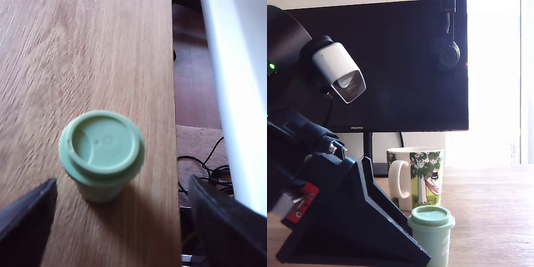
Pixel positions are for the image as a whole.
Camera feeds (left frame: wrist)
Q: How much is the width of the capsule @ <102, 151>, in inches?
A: 1.4 inches
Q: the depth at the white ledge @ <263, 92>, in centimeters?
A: 19.3 centimeters
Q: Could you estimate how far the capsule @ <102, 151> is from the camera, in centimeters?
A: 11.8 centimeters
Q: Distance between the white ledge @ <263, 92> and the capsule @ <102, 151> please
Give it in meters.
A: 0.132 meters
